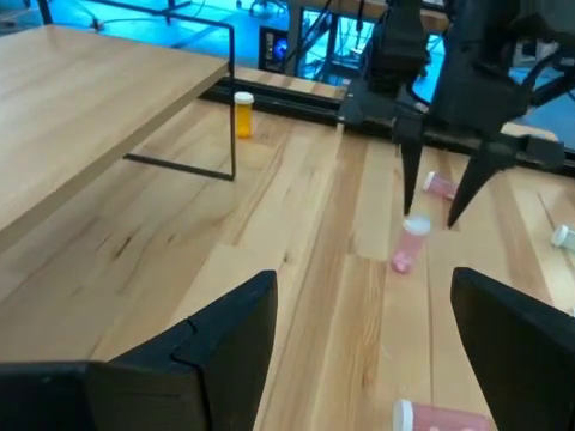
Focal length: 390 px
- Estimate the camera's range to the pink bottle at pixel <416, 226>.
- 0.369m
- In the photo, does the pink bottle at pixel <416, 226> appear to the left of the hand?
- no
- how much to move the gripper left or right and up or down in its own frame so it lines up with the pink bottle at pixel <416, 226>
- 0.072m to the right, then 0.077m down
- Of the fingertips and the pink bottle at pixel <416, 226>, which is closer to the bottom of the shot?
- the fingertips
